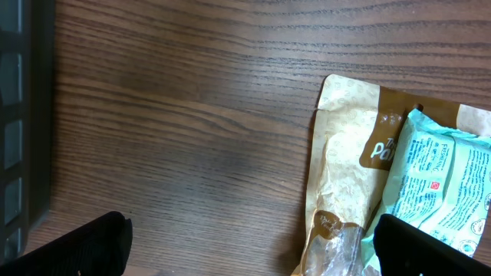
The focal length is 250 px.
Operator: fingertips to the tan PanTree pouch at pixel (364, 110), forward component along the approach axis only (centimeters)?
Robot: 10.7 centimeters ahead.
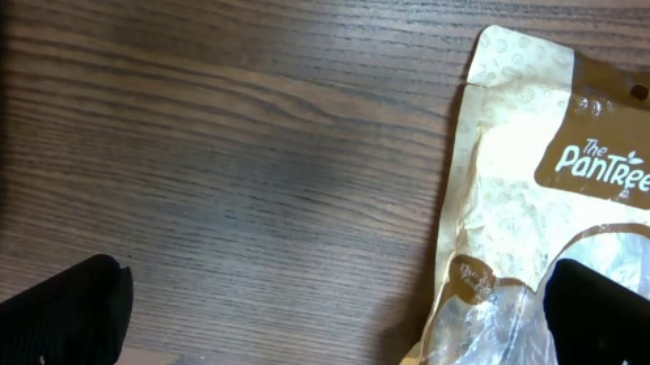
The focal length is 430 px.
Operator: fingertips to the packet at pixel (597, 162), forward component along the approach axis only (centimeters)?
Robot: 9.6 centimeters ahead.
